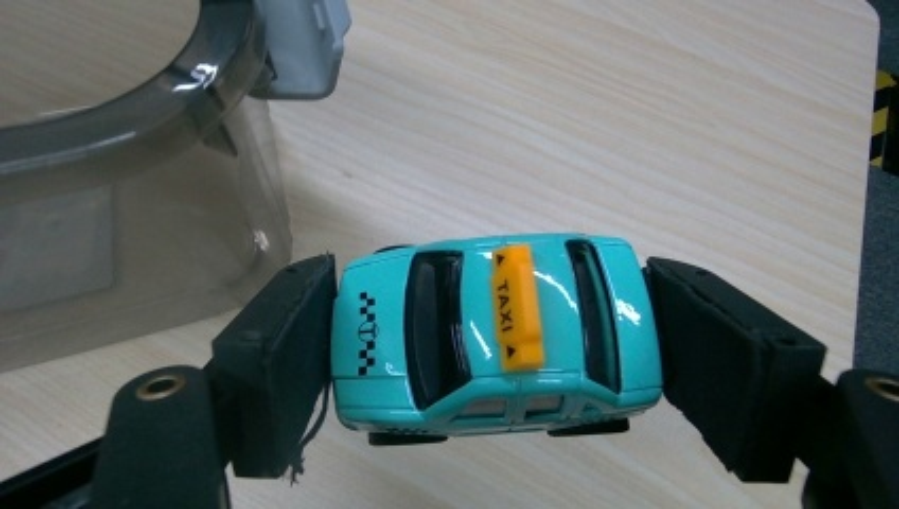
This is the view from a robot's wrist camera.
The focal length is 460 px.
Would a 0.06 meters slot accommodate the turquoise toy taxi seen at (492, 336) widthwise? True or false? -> true
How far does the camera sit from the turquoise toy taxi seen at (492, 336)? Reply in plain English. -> The turquoise toy taxi seen at (492, 336) sits about 0.074 meters away.
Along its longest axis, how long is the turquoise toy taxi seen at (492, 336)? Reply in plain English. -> 0.056 meters, roughly.
